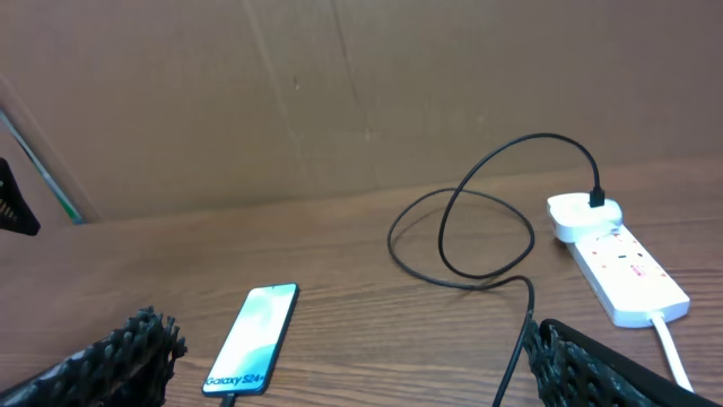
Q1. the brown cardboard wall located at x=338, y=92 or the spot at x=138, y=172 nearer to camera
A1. The brown cardboard wall located at x=338, y=92.

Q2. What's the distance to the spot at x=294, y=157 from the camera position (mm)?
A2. 709 millimetres.

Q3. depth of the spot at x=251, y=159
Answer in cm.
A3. 73.5 centimetres.

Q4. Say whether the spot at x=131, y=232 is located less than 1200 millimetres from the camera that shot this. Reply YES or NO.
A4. YES.

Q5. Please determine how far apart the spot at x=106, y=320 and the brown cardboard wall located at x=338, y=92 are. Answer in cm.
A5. 51.1 centimetres.

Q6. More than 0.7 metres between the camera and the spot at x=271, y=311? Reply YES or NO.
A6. NO.

